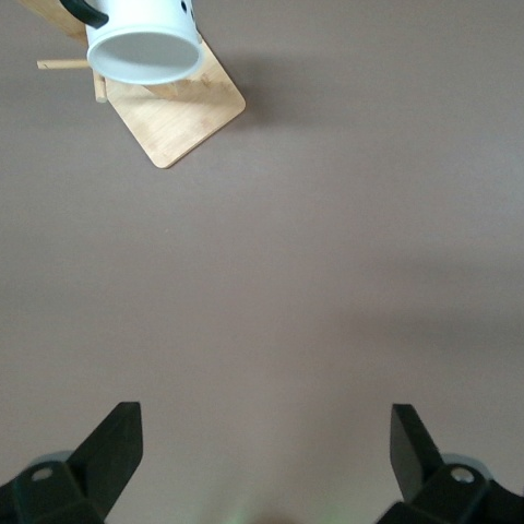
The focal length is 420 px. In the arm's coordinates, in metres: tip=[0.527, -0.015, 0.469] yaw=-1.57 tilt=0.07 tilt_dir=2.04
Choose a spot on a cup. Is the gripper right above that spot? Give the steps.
Cup: pixel (142, 40)
Spot straight below the gripper: (305, 270)
Offset right in the picture ≈ -0.111 m
Offset up in the picture ≈ 0.217 m
Picture right, in the arm's axes = (cos(yaw), sin(yaw)) = (cos(-1.57), sin(-1.57)) = (0.001, -1.000)
Picture up, in the arm's axes = (-sin(yaw), cos(yaw)) = (1.000, 0.001)
Move = offset right × picture right + offset up × picture up = -0.111 × (0.001, -1.000) + 0.217 × (1.000, 0.001) = (0.217, 0.111) m
Goal = tip + move = (0.527, -0.015) + (0.217, 0.111) = (0.744, 0.096) m
Distance to move = √(0.217² + 0.111²) = 0.244 m
Lined up (within 0.02 m)? 0.244 ≥ 0.02, so no
